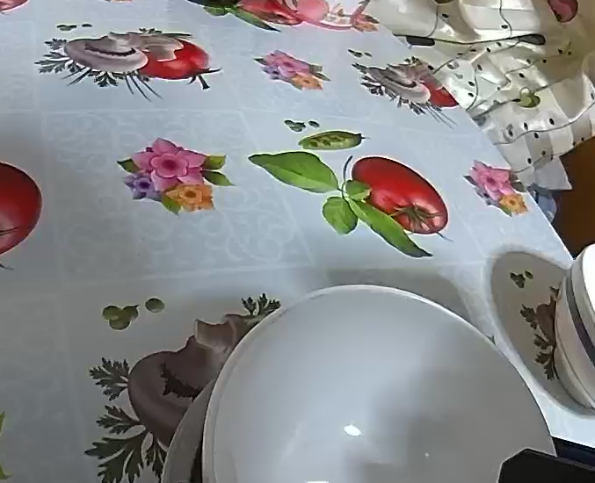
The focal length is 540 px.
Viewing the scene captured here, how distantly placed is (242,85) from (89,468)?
0.885ft

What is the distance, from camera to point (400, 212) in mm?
325

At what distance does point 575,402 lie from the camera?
28.0 cm

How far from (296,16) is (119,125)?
0.26 m

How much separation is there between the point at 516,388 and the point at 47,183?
22.1 centimetres

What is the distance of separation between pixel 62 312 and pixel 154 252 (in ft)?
0.17

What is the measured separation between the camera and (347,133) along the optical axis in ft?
1.20

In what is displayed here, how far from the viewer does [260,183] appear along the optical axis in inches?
11.59

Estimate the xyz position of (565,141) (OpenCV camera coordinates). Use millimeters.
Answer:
(330, -138, 610)

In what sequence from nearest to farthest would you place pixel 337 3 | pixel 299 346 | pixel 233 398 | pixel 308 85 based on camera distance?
pixel 233 398, pixel 299 346, pixel 308 85, pixel 337 3

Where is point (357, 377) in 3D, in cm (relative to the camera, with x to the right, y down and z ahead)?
(2.0, 4.3, 17.0)

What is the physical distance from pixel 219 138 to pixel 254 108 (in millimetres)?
47

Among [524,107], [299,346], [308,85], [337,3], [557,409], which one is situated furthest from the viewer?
[524,107]

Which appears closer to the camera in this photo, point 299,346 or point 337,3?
point 299,346

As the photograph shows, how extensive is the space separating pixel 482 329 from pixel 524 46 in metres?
0.50

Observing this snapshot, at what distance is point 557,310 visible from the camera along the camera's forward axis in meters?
0.27

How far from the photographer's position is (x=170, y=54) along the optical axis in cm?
35.9

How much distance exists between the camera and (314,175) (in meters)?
0.32

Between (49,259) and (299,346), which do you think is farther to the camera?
(49,259)

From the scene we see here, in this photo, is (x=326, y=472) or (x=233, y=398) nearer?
(x=233, y=398)

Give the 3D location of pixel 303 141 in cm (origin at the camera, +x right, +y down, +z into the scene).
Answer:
(0.4, -6.3, 33.7)

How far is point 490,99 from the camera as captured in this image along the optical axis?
634 mm

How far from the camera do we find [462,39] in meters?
0.63
